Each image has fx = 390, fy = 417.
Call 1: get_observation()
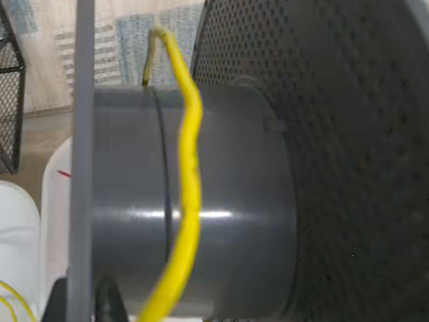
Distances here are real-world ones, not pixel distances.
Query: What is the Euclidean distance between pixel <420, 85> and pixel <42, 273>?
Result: 27.4 centimeters
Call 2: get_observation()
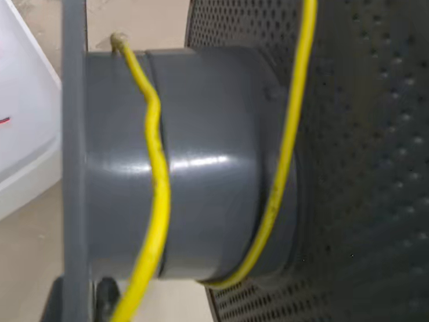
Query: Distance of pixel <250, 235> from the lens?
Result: 12.5 centimeters
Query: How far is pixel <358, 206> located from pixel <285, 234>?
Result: 2.7 centimeters
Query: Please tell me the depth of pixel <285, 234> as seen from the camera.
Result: 12.6 centimeters
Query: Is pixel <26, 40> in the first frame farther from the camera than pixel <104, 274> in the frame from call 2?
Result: Yes
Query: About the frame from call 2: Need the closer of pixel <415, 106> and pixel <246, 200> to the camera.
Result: Pixel <415, 106>
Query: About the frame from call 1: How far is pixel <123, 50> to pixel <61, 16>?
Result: 8.4 centimeters
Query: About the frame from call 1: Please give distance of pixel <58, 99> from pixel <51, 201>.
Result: 17.5 centimeters
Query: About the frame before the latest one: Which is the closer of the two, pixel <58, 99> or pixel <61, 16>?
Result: Pixel <61, 16>
